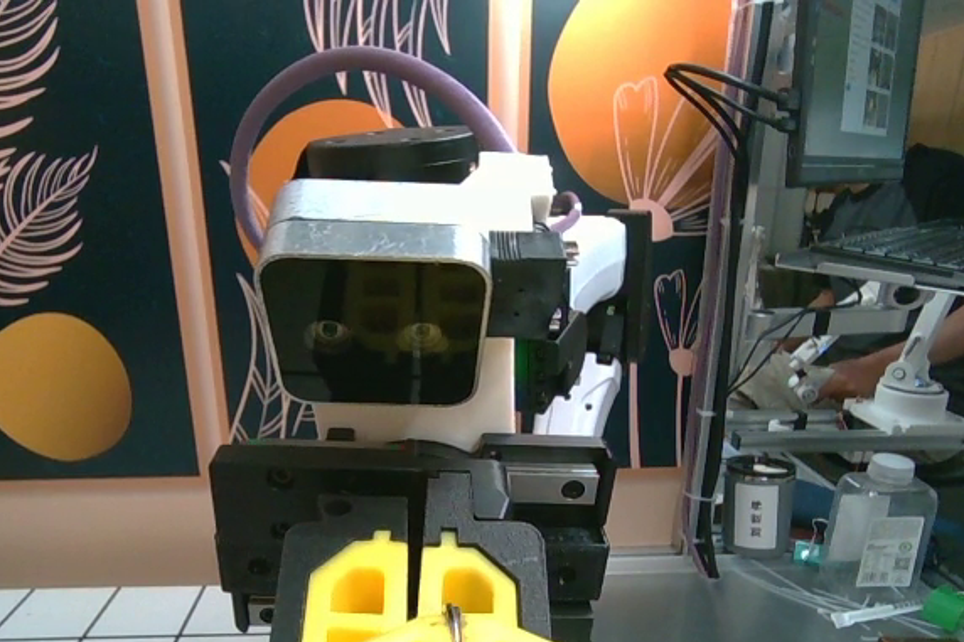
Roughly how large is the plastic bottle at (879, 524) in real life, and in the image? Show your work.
Physical size ≈ 15.5 cm
Edge pixels: (864, 587), (897, 454)
Size in pixels = √((897 − 864)² + (587 − 454)²) = 137 px
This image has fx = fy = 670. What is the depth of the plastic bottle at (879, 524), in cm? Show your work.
Depth = focal length × physical size ÷ size in pixels = 670 × 15.5 ÷ 137 = 75.8 cm
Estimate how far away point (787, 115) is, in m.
0.565
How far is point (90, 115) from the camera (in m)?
0.684
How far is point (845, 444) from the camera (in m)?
1.174
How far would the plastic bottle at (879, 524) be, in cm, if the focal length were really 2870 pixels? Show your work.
Depth = focal length × physical size ÷ size in pixels = 2870 × 15.5 ÷ 137 = 324.7 cm
